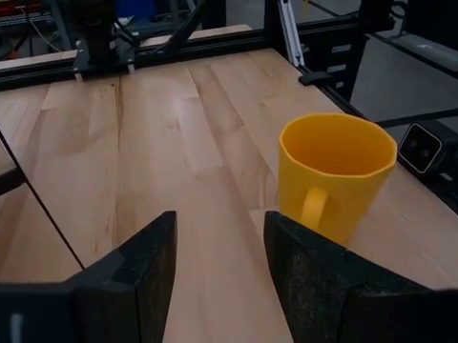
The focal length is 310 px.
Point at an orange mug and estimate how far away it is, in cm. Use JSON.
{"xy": [339, 149], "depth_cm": 28.8}
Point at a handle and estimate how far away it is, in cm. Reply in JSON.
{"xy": [315, 201], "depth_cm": 22.0}
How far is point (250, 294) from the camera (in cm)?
25.5
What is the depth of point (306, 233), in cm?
8.7
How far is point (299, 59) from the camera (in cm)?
59.1
